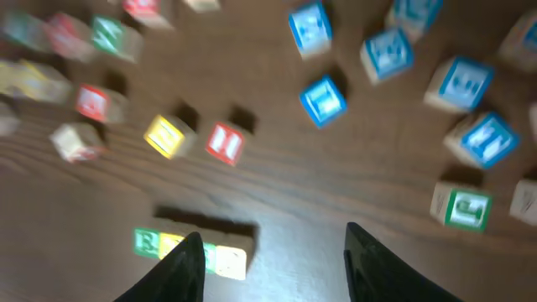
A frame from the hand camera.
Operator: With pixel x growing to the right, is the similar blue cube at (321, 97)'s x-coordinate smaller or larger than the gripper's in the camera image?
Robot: larger
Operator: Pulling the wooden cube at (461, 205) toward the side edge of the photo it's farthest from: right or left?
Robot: left
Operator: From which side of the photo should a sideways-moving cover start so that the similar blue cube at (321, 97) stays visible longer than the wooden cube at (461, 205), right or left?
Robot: right
